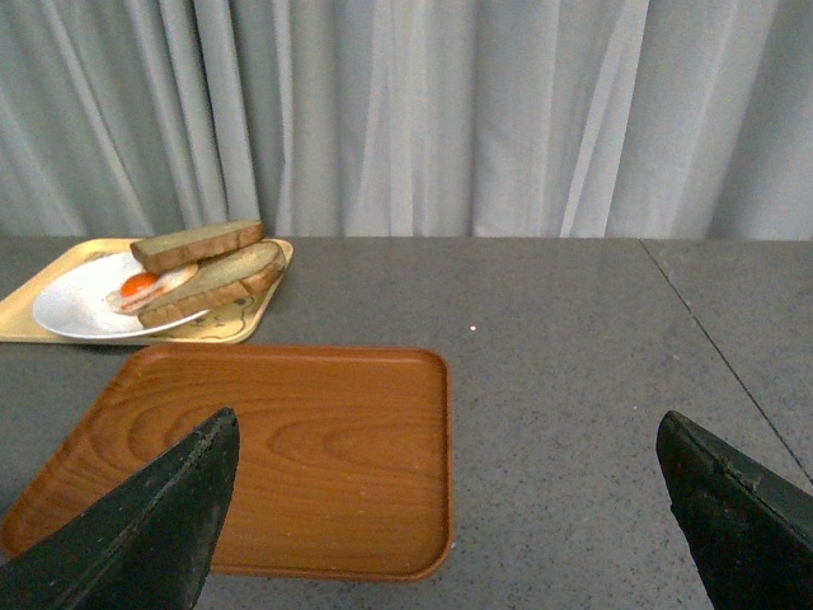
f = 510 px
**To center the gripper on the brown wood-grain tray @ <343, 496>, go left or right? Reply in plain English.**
left

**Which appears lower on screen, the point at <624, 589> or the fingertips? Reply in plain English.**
In the photo, the point at <624, 589> appears lower than the fingertips.

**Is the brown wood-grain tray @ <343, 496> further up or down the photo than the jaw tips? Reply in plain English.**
The brown wood-grain tray @ <343, 496> is further down in the photo.

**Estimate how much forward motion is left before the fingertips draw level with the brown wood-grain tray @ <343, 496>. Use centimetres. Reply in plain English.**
The brown wood-grain tray @ <343, 496> is 17.2 cm ahead.

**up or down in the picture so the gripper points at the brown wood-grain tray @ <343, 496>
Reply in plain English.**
Direction: down.

